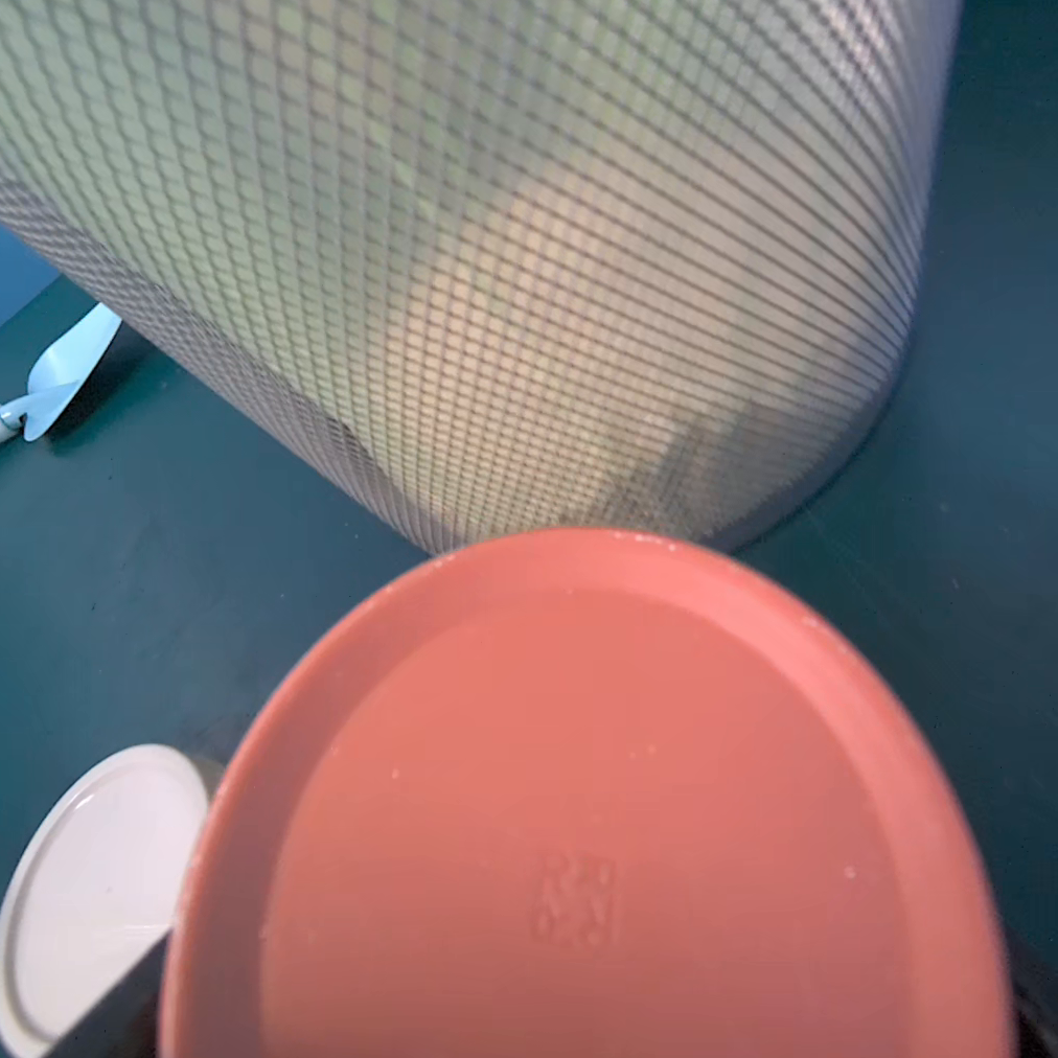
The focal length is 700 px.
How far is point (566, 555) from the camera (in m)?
0.077
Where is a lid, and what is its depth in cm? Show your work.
Position in the image: (591, 919)
Edges: (196, 852), (976, 854)
Size in pixels = sqrt((976 - 196)**2 + (854 - 852)**2) = 780 px
Real size ~ 7.1 cm
Depth = focal length * real size / size in pixels = 700 * 7.1 / 780 = 6.4 cm
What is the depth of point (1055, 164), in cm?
23.3
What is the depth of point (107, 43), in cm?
8.0
